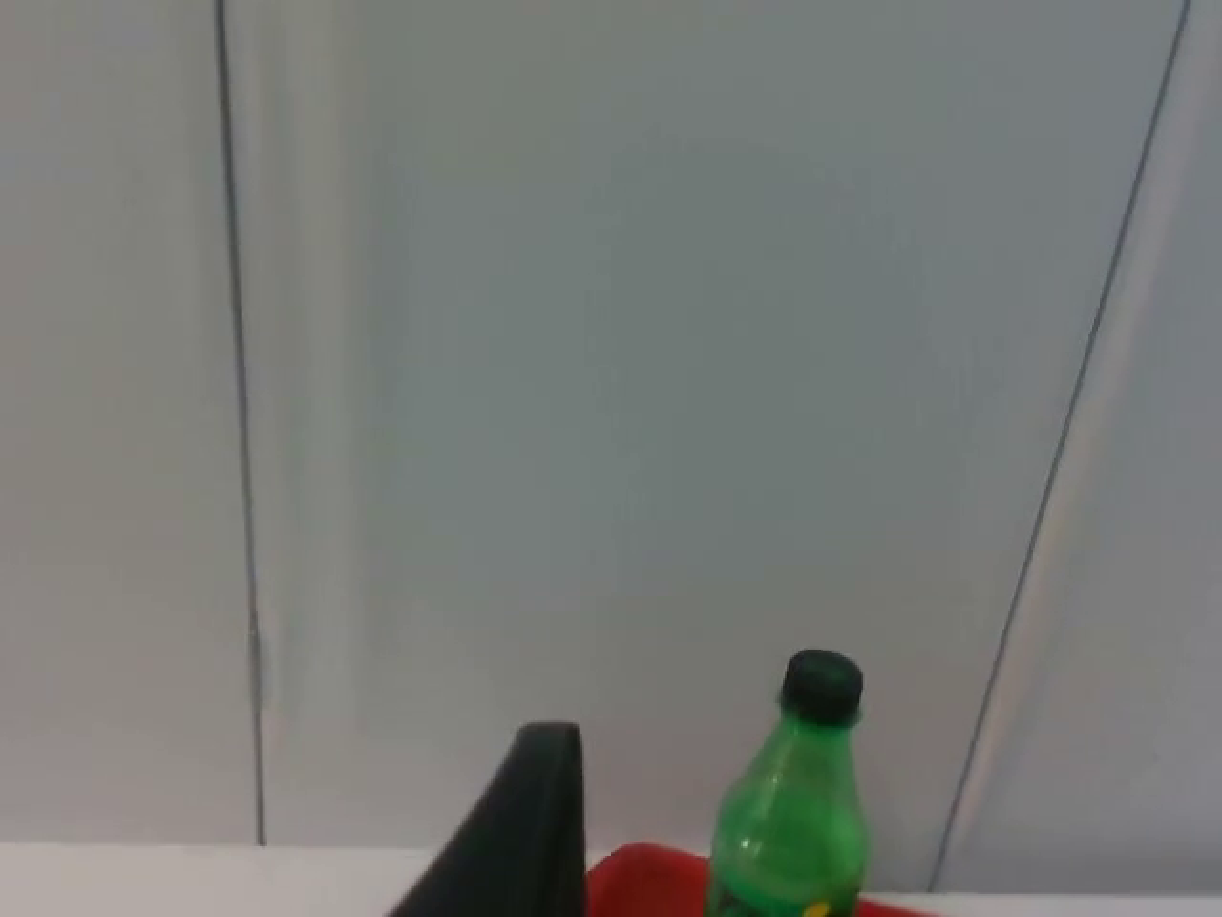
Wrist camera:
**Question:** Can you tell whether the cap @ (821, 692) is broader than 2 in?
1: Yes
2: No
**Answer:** 2: No

